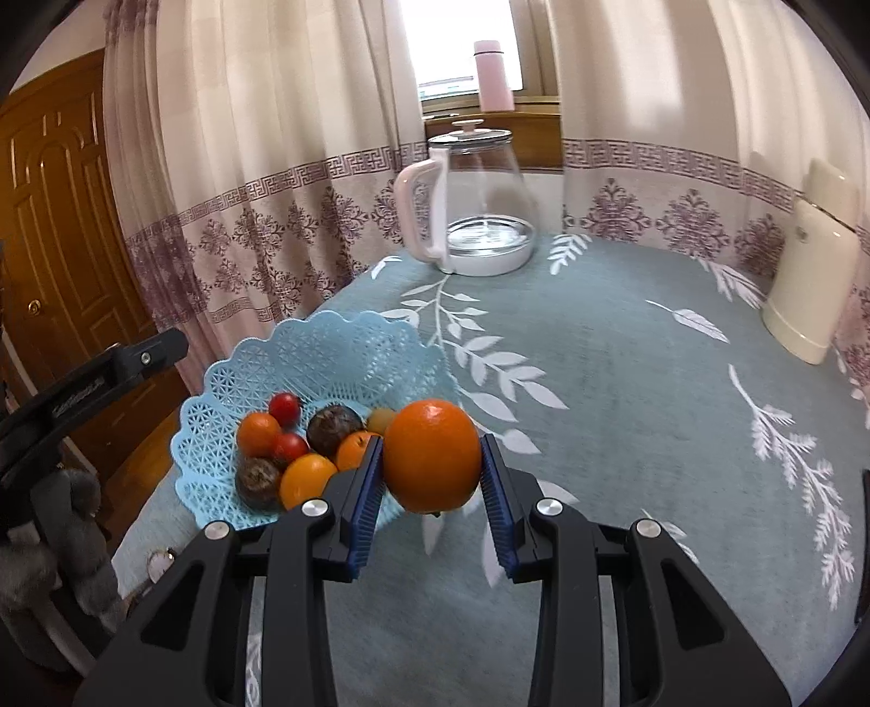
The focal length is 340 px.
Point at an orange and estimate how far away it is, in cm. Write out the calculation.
Position in the image: (432, 456)
Endpoints: (383, 457), (482, 457)
Size in the image = 482 - 383 = 99 px
Physical size ≈ 3.2 cm
Distance from the camera = focal length × physical size / size in the image = 340 × 3.2 / 99 = 11.0 cm
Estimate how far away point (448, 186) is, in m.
0.37
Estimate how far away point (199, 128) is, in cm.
66.4
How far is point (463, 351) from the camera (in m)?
0.32
